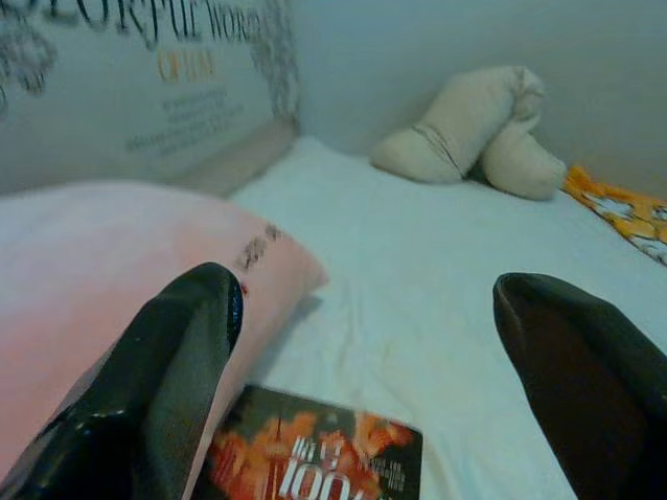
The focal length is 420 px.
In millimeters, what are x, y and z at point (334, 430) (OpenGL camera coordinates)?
(0, -133, -313)

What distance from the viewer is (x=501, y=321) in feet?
0.340

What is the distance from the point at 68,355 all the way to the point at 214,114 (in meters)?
0.613

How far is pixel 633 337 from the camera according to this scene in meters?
0.068

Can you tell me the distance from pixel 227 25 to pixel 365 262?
0.507 m

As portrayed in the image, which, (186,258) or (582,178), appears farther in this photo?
(582,178)

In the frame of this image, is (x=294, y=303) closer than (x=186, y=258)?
No

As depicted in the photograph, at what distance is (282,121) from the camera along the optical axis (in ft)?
3.662

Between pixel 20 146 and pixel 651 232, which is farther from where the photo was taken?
pixel 651 232

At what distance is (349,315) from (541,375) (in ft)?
1.307

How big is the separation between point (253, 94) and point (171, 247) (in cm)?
70.0

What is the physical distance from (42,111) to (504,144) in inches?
37.32

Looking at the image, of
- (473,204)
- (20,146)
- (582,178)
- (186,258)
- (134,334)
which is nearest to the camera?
(134,334)

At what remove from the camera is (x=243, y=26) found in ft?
2.717

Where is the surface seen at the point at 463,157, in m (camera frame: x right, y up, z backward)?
(0.320, 0.228, -1.047)

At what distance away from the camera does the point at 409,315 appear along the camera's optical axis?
502mm

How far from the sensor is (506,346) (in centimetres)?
10.2

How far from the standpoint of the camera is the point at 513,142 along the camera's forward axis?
3.363 ft

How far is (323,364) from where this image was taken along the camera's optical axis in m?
0.399

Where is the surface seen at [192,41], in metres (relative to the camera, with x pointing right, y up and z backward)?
(-0.215, 0.318, -0.642)

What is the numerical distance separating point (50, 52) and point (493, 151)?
931 millimetres

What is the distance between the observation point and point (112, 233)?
28.3 cm

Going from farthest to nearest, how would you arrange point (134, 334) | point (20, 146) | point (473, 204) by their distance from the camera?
point (473, 204)
point (20, 146)
point (134, 334)
